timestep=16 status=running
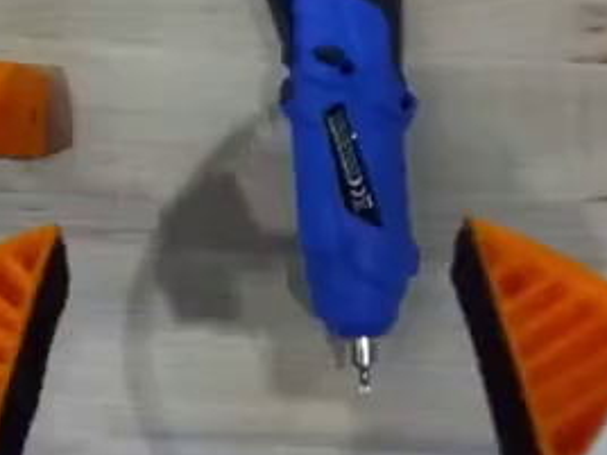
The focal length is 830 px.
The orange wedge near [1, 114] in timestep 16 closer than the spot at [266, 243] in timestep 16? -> Yes
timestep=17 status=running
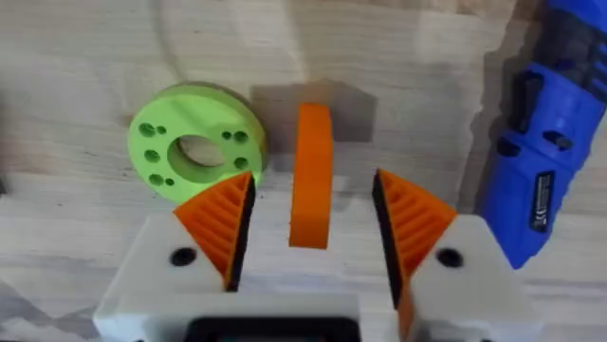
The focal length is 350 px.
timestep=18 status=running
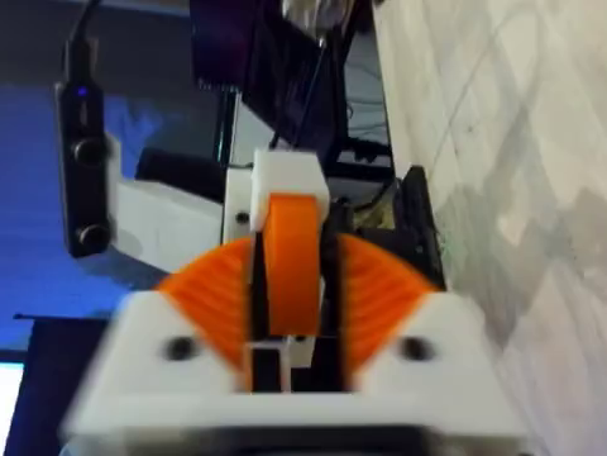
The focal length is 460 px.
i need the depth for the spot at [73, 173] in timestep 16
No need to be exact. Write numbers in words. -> Three hundred seventy-two millimetres
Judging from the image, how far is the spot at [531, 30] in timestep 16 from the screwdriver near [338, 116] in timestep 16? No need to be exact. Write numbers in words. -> One hundred six millimetres
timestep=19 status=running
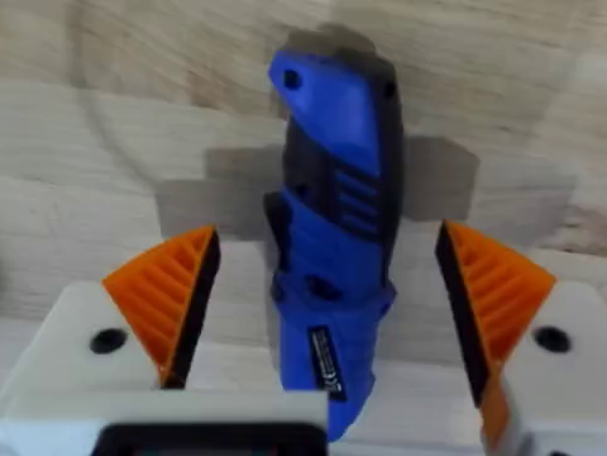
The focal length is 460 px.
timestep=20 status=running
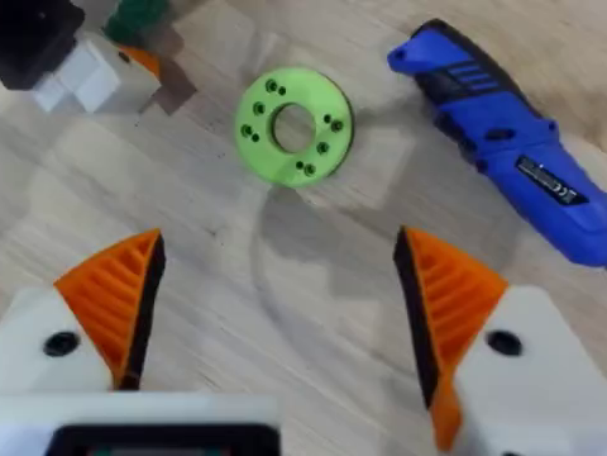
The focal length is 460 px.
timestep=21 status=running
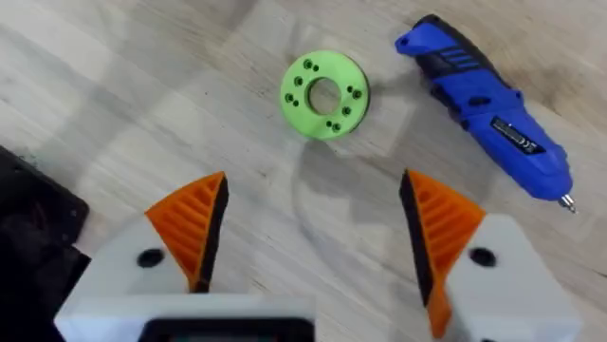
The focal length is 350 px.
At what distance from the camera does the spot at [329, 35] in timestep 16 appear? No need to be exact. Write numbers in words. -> Three hundred thirty-three millimetres
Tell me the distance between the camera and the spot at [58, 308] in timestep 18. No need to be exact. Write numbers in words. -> Two thousand two hundred twenty-five millimetres
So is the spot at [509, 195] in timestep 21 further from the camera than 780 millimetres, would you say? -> No
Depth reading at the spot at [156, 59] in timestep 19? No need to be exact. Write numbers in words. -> One hundred eighty millimetres
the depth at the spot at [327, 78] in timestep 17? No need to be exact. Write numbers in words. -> Two hundred sixteen millimetres
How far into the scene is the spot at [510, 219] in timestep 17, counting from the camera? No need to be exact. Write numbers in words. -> Two hundred twenty-eight millimetres
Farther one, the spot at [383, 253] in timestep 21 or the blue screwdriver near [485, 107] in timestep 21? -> The spot at [383, 253] in timestep 21
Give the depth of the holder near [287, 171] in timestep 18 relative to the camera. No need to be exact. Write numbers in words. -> Two hundred twenty-seven millimetres
